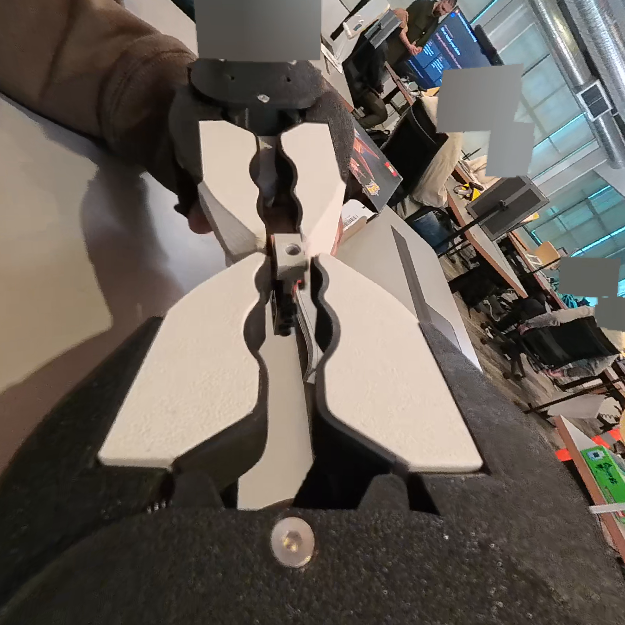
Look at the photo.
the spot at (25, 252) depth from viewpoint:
20 cm.
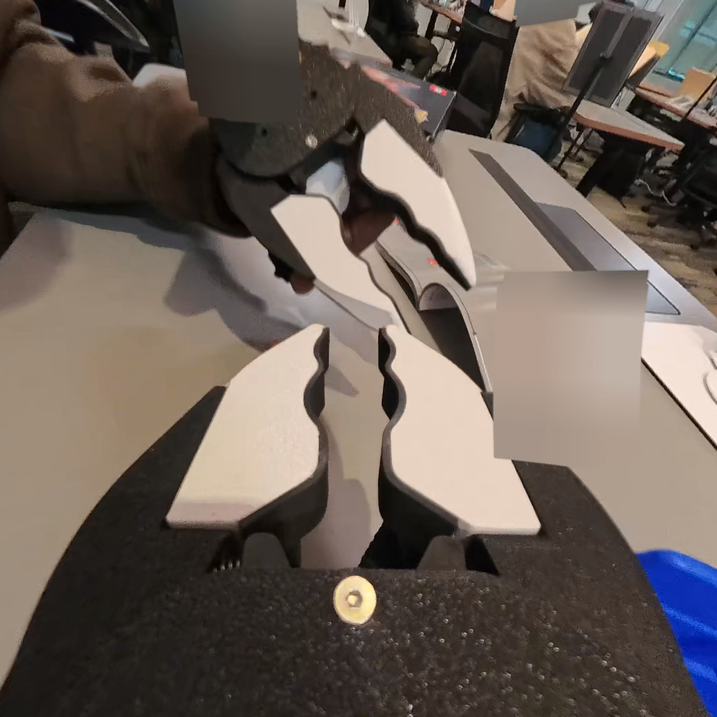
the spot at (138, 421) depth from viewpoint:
20 cm.
